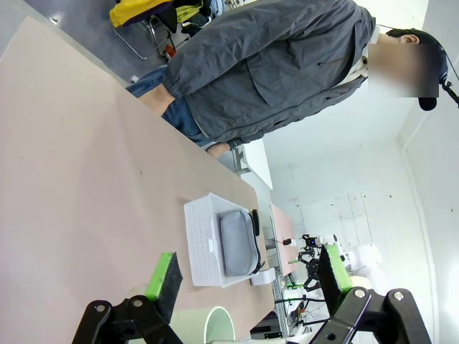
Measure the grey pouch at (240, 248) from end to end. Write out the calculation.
True span: about 18.4 cm
Opposite edges: (237, 210), (243, 274)
Apparent span = sqrt((243 - 237)^2 + (274 - 210)^2) = 64 px
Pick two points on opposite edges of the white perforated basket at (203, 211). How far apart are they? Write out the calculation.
True span: about 20.8 cm
Opposite edges: (215, 195), (220, 285)
Apparent span = sqrt((220 - 215)^2 + (285 - 195)^2) = 90 px
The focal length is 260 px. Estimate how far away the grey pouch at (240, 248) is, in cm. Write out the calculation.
Depth = focal length * true span / apparent span = 260 * 18.4 / 64 = 74.8 cm
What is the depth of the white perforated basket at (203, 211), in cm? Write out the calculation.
Depth = focal length * true span / apparent span = 260 * 20.8 / 90 = 60.1 cm
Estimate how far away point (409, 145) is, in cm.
308.5
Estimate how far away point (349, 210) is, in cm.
342.2
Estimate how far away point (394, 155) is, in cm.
335.8
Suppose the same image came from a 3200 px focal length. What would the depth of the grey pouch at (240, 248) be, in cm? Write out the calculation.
Depth = focal length * true span / apparent span = 3200 * 18.4 / 64 = 920.0 cm
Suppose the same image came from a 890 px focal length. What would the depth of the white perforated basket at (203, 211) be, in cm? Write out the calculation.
Depth = focal length * true span / apparent span = 890 * 20.8 / 90 = 205.7 cm
